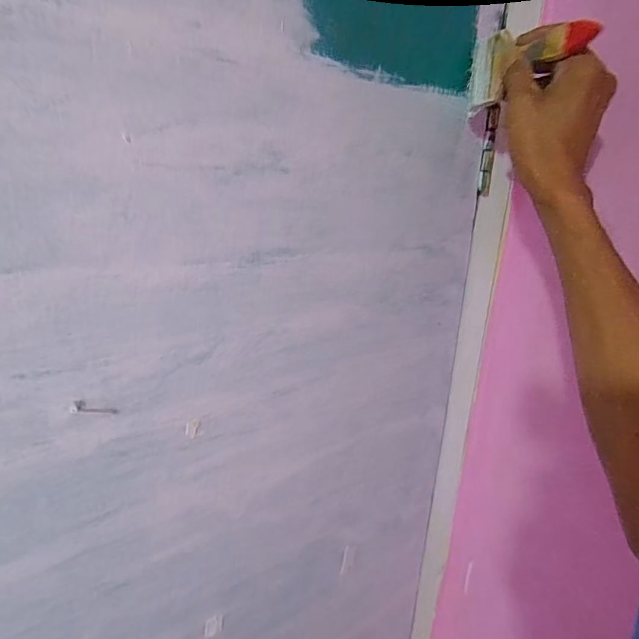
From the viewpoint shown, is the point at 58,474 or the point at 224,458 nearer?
the point at 58,474

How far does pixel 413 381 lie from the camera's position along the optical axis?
552 mm

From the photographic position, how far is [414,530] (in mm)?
653

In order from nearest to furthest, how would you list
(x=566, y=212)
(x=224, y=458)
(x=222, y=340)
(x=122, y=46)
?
(x=122, y=46)
(x=566, y=212)
(x=222, y=340)
(x=224, y=458)

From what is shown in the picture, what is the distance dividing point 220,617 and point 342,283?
0.389 m

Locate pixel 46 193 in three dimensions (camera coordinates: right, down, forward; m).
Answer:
(-0.171, -0.079, 0.271)

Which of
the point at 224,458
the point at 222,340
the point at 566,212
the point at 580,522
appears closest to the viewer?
the point at 566,212

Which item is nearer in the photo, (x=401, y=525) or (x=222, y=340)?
(x=222, y=340)

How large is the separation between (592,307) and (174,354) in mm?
314

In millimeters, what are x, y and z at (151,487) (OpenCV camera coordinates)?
(-146, 145, 374)

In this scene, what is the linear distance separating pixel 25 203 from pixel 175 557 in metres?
0.334

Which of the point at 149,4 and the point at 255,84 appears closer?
the point at 149,4

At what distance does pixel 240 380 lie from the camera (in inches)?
15.57

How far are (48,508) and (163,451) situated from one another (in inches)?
3.49

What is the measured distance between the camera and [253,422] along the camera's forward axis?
0.417 meters

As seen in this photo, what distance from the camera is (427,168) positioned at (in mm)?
454

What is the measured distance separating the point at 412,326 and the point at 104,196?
1.164ft

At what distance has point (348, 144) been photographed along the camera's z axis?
1.278ft

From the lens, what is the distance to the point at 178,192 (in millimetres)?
319

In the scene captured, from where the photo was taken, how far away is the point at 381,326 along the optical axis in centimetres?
48.7

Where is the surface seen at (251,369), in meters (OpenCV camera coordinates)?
(-0.063, 0.046, 0.400)

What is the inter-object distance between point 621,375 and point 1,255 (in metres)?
0.398

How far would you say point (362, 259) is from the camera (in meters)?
0.440
